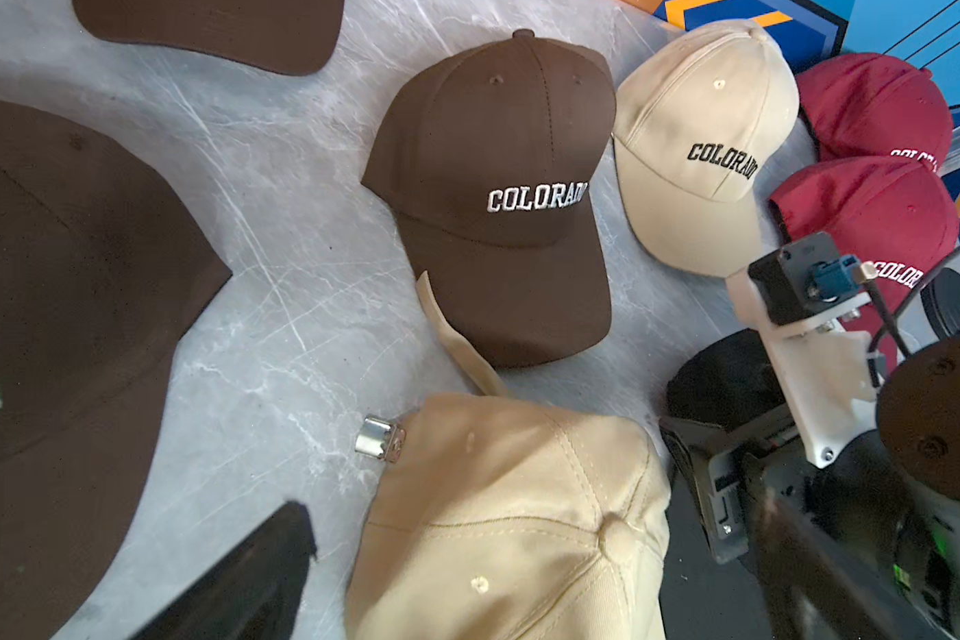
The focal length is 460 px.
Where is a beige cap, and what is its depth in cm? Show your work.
Pixel: (709, 99)
Edge pixels: (666, 263), (728, 21)
Size in pixels = √((728 − 666)² + (263 − 21)²) = 250 px
Actual size ≈ 22.2 cm
Distance from the camera = focal length × actual size ÷ size in pixels = 460 × 22.2 ÷ 250 = 40.8 cm
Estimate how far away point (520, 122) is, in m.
0.288
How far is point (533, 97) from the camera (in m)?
0.291
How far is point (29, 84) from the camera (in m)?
0.269
